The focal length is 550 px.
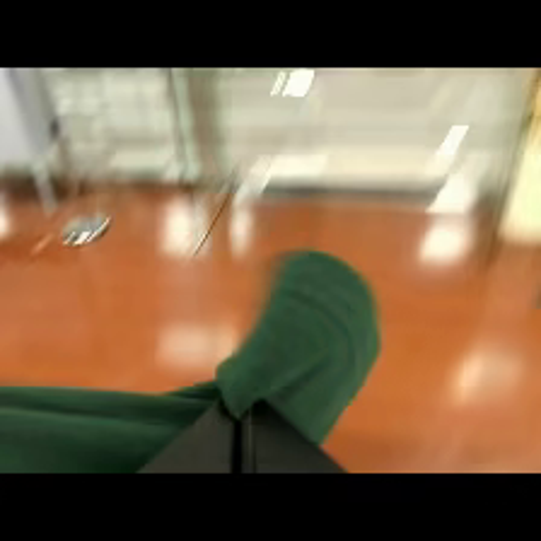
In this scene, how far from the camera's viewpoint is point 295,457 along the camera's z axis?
0.139 m

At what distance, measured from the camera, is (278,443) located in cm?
15.0
